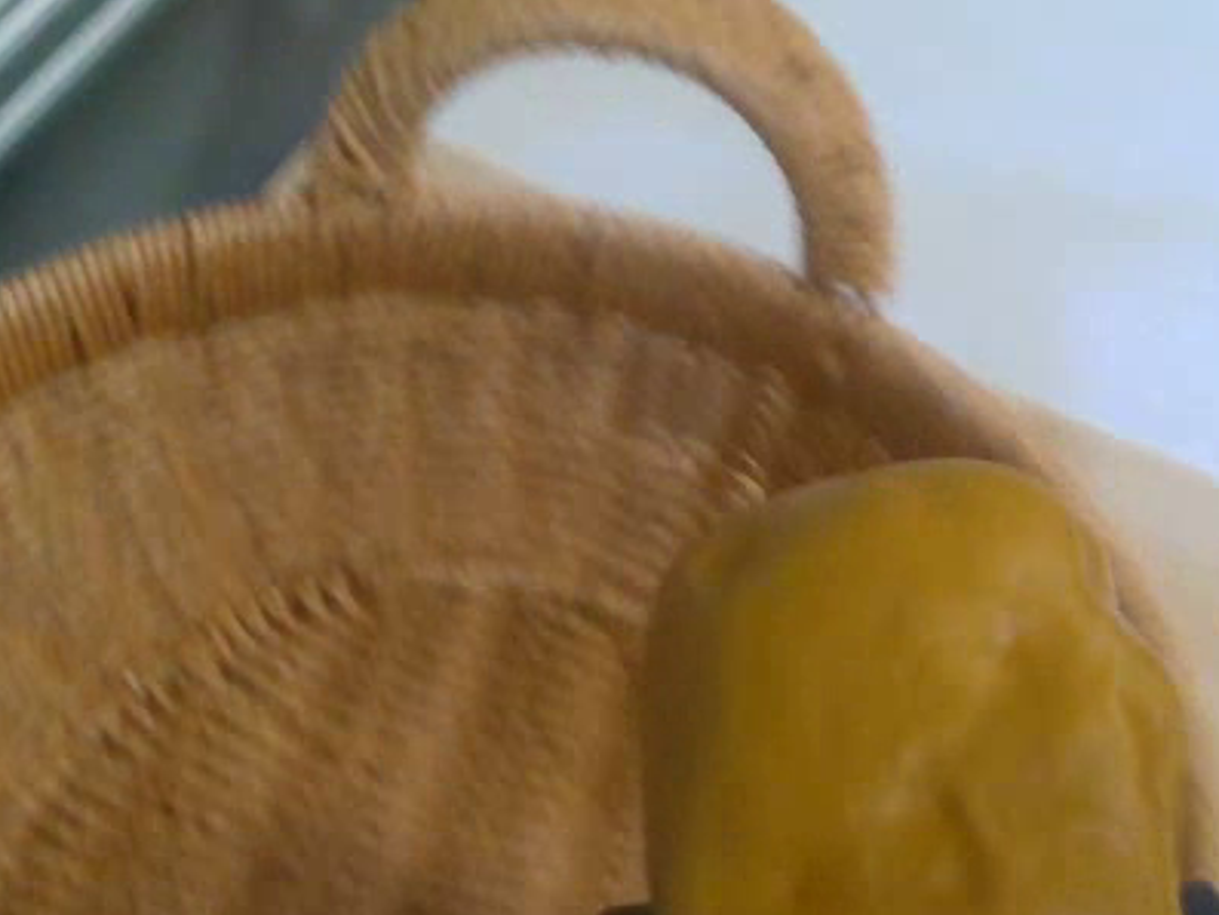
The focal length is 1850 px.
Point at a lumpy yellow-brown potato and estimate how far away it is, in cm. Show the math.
Pixel: (922, 839)
Endpoints: (651, 880), (1185, 865)
Size in the image = √((1185 - 651)² + (880 - 865)²) = 534 px
Physical size ≈ 4.6 cm
Distance = focal length × physical size / size in the image = 1850 × 4.6 / 534 = 15.9 cm
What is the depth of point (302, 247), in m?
0.35
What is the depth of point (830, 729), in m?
0.16
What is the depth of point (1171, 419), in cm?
42.6
